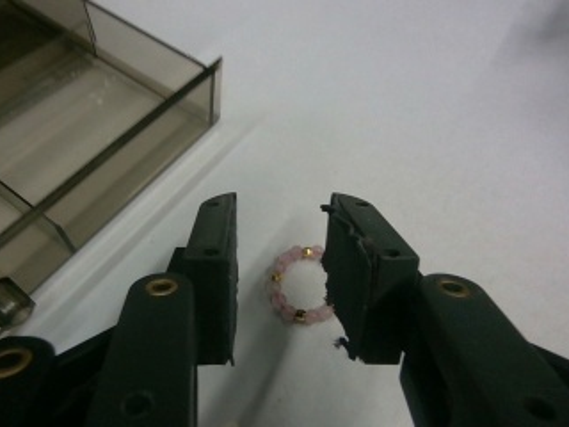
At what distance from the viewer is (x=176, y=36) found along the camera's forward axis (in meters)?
0.188

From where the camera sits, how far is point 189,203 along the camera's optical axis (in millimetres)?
139

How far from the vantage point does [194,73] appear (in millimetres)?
138

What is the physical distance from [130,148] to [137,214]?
2.8 cm

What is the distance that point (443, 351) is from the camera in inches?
2.39

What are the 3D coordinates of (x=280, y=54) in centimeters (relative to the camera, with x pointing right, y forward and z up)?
(-0.3, 19.2, 7.9)

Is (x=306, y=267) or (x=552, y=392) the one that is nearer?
(x=552, y=392)

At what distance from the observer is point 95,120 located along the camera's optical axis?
5.95 inches

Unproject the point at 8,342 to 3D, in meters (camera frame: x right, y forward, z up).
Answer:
(-0.043, 0.056, -0.020)

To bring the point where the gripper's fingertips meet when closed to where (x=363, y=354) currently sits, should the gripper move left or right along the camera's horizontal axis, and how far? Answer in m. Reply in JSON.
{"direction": "right", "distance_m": 0.017}

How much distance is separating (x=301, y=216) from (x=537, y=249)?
0.292 feet

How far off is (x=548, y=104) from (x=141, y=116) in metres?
0.193

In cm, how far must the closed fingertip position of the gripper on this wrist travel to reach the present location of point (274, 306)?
2.4

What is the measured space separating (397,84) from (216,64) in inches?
3.88

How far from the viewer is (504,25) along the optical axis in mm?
233

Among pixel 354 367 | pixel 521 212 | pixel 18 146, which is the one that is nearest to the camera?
pixel 354 367

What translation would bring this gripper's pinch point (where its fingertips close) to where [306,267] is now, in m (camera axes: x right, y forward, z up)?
(0.009, 0.019, -0.011)

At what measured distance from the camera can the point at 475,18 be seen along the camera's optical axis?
0.233 metres

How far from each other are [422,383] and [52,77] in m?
0.178

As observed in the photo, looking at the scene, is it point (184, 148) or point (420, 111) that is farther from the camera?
point (420, 111)

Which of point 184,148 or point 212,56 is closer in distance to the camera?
point 184,148

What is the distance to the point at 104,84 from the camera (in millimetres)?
161

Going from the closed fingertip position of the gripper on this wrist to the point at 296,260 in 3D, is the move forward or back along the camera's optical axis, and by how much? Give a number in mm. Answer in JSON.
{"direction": "forward", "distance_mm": 19}

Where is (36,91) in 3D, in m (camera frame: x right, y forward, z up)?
(-0.105, 0.154, 0.052)

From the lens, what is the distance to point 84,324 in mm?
110

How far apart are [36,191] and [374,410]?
0.133 m

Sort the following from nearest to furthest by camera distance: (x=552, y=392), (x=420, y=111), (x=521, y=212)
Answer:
(x=552, y=392)
(x=521, y=212)
(x=420, y=111)
